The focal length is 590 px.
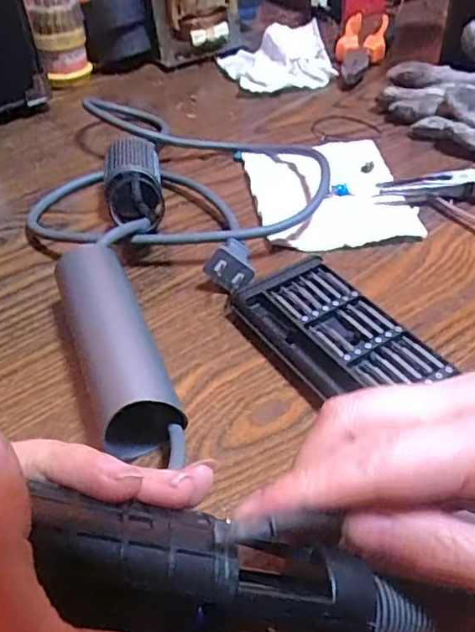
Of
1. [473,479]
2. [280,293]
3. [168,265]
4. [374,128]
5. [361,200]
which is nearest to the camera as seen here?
[473,479]

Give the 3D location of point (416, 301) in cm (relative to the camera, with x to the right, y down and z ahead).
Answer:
(10.6, -0.8, 34.9)

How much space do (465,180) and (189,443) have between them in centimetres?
27.1

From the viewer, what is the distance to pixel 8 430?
293mm

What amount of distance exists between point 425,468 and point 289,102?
448 mm

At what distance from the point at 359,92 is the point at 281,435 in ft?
1.24

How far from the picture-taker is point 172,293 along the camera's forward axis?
363 mm

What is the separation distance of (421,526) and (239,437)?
0.14 m

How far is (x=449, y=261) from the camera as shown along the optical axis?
377mm

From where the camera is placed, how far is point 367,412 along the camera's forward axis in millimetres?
169

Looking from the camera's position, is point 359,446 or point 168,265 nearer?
point 359,446

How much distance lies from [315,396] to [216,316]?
8.4cm

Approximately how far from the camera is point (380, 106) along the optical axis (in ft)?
1.68

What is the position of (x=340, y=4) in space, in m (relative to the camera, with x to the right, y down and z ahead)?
(0.106, -0.320, 0.640)

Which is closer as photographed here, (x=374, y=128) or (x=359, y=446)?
(x=359, y=446)

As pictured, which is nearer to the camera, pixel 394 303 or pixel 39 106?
pixel 394 303

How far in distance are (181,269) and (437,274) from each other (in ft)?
0.52

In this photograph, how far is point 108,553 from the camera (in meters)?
0.12

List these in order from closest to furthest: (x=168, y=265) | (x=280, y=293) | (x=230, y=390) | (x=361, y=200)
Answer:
1. (x=230, y=390)
2. (x=280, y=293)
3. (x=168, y=265)
4. (x=361, y=200)

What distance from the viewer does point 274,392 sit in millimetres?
302

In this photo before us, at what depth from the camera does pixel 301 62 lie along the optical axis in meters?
0.57

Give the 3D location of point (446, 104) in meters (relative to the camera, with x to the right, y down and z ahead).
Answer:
(0.165, -0.166, 0.481)

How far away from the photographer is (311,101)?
53.5 centimetres
